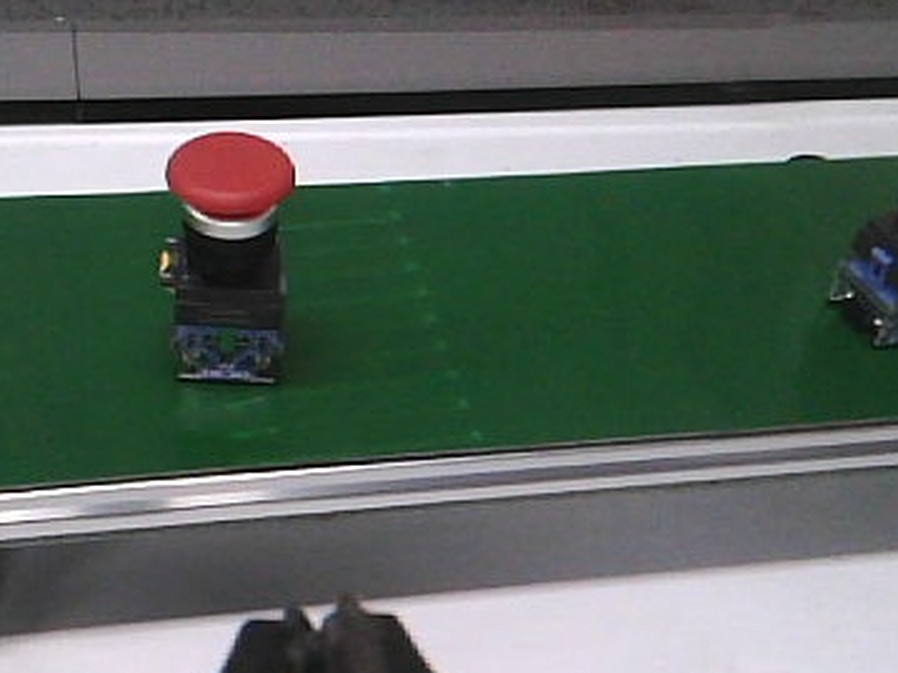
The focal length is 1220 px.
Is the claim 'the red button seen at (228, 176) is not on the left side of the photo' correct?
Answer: No.
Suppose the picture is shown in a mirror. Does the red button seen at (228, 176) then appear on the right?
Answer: Yes.
